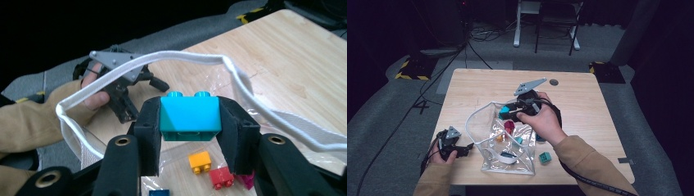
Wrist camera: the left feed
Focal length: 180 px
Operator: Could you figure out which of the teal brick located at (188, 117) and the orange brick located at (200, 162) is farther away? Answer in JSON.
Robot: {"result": "orange brick"}
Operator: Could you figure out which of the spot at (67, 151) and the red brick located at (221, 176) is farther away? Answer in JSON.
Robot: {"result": "spot at (67, 151)"}
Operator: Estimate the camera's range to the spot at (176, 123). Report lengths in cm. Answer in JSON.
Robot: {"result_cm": 9.1}
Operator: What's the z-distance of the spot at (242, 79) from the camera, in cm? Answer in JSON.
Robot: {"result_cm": 14.6}
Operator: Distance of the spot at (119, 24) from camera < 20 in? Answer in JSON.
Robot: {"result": false}
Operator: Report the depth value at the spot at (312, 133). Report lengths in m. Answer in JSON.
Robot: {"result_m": 0.148}
